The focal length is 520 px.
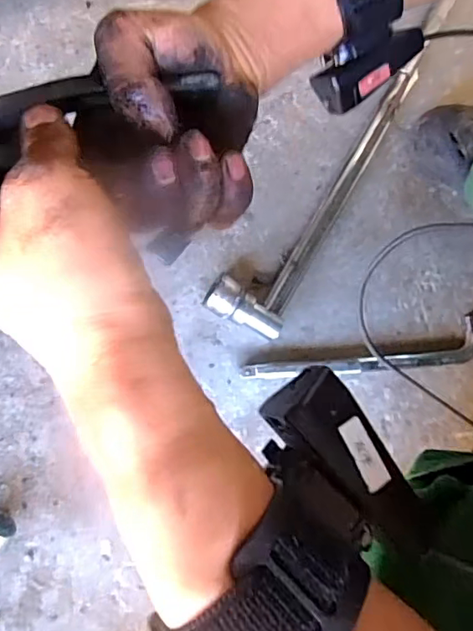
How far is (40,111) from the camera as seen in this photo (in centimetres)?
20.0

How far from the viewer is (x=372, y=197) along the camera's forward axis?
0.587m

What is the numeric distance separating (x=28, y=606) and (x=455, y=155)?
0.618 metres

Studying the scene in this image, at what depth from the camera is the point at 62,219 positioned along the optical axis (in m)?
0.162

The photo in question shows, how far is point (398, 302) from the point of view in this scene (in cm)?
58.5

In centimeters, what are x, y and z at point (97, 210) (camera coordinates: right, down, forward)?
(-4.8, -3.7, 17.0)

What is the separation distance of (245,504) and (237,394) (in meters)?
0.389

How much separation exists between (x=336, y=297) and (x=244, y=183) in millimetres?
355

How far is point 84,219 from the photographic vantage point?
16.6cm

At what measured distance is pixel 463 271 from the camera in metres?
0.594

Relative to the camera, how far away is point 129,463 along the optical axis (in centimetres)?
16.8

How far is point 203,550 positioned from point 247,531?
0.015m

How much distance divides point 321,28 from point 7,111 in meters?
0.184

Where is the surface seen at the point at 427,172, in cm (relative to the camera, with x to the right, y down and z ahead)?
(20.9, -16.7, 58.3)

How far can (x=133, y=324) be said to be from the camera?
0.570 ft

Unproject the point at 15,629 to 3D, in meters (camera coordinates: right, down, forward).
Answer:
(-0.211, 0.283, 0.526)

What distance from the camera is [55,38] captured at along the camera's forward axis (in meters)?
0.558

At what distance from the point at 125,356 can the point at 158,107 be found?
0.120 metres
